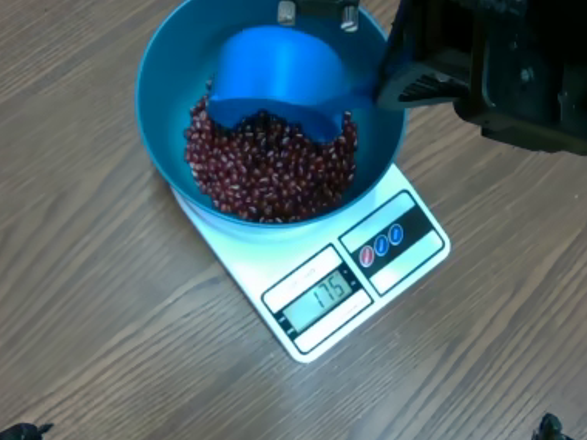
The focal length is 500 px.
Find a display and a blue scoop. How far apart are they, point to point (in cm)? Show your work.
Display: pixel (328, 292), depth ~ 37.4 cm
Blue scoop: pixel (283, 74), depth ~ 28.0 cm
Offset across the image ~ 12.9 cm
Depth offset = 37.4 - 28.0 = 9.4 cm
Distance = sqrt(offset across the image**2 + depth offset**2) = sqrt(12.9**2 + 9.4**2) = 16.0 cm
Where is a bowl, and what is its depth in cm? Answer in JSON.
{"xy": [207, 19], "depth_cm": 32.9}
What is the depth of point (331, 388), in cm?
38.1
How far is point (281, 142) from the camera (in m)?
0.34
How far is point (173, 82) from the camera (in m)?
0.34
